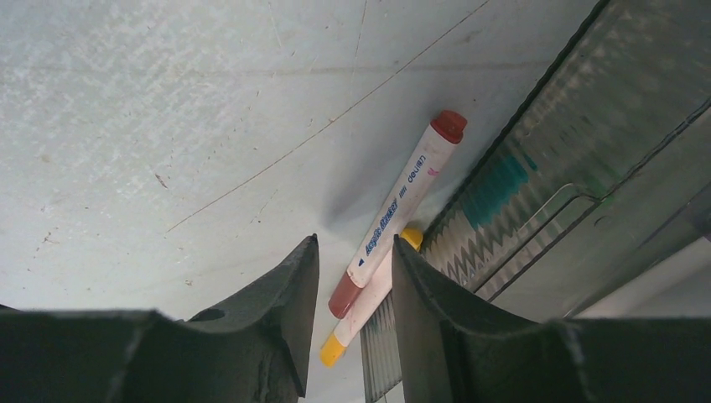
* **the marker at pixel (443, 134) - width:** 0.012 meters.
* **the marker at pixel (443, 134) depth estimate:** 0.125 meters.
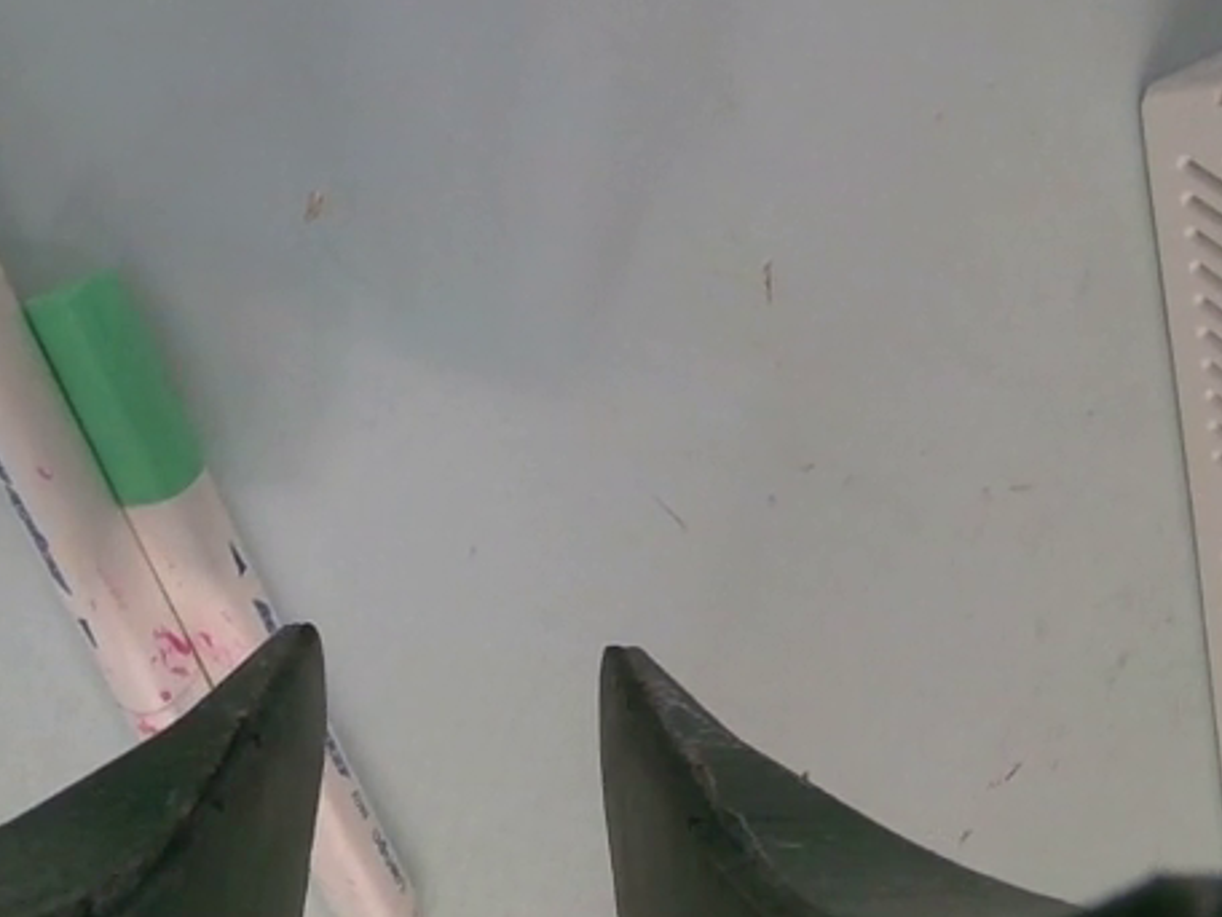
* **the green cap at pixel (87, 323) - width:** 0.013 meters.
* **the green cap at pixel (87, 323) depth estimate:** 0.148 meters.
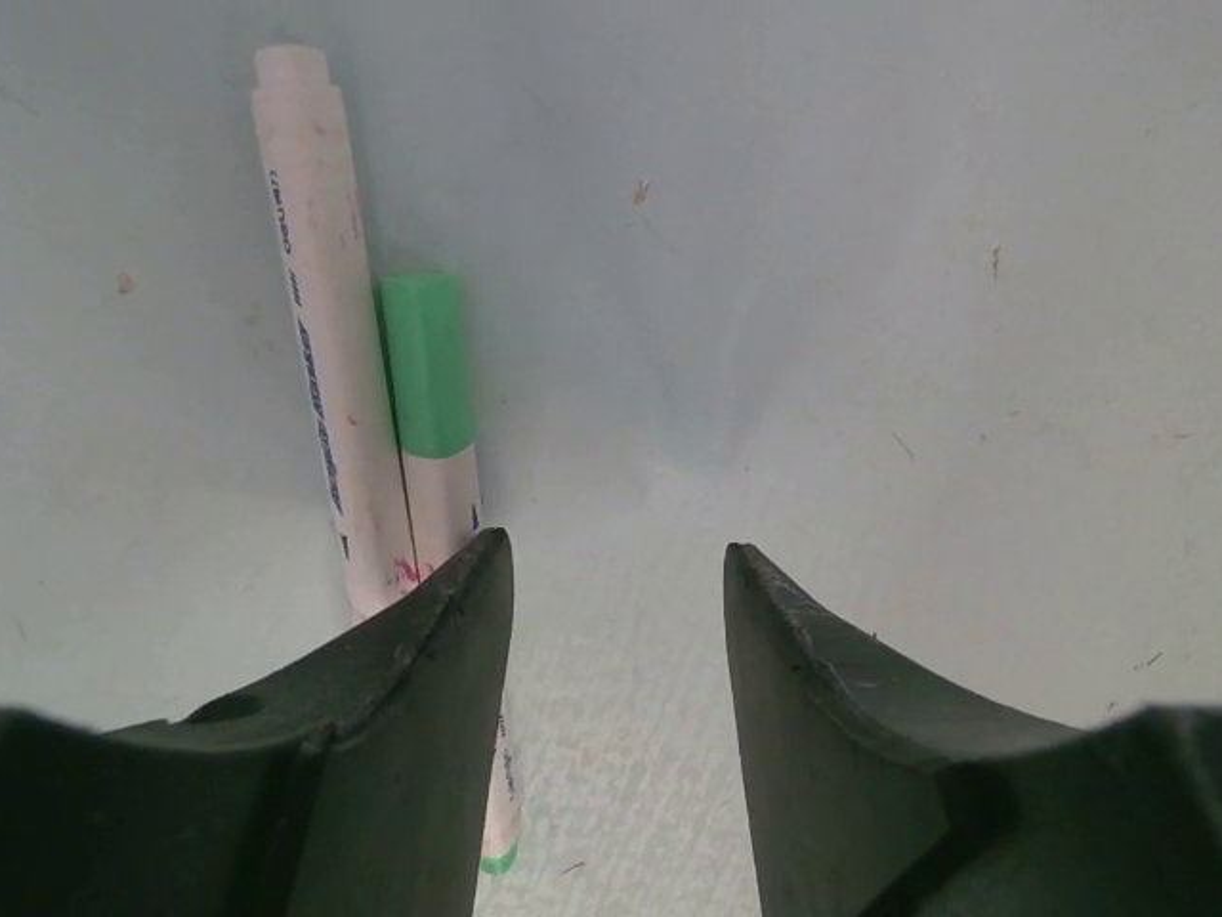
* **the green cap at pixel (422, 329) depth estimate:** 0.134 meters.
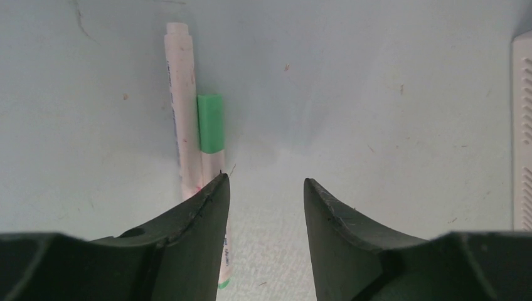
* **the green cap at pixel (209, 101) depth estimate:** 0.138 meters.
